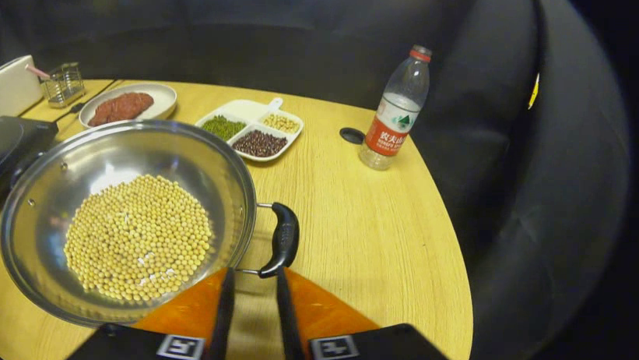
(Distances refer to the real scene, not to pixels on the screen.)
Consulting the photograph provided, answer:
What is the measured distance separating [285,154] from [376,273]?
247 millimetres

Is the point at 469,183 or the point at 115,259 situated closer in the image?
the point at 115,259

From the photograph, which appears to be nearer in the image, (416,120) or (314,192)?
(314,192)

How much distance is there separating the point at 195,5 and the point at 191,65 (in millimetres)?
183

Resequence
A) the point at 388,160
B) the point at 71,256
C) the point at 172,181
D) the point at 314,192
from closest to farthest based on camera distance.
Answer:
the point at 71,256 → the point at 172,181 → the point at 314,192 → the point at 388,160

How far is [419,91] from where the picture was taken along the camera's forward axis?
320 millimetres

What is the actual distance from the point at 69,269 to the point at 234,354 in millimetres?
183

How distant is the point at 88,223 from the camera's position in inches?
7.08

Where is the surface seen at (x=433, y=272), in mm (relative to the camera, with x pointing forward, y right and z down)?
(278, 152, 131)

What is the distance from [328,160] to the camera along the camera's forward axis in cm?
41.2

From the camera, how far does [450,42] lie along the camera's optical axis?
48.3 centimetres

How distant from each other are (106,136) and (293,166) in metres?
0.271

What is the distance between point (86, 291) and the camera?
0.416ft

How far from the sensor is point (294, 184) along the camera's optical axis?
0.350 metres

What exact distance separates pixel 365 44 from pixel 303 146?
33.3 cm

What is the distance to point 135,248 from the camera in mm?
188

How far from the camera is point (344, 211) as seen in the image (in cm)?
33.0

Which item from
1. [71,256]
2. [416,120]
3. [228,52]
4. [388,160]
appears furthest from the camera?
[416,120]

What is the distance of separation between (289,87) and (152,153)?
0.421 meters

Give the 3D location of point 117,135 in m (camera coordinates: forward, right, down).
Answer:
(0.225, -0.238, -0.060)

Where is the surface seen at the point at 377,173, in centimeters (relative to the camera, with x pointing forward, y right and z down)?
(41.3, 9.7, -1.1)

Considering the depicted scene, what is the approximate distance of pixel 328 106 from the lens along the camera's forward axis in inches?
23.08

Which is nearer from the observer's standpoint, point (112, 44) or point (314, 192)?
point (314, 192)
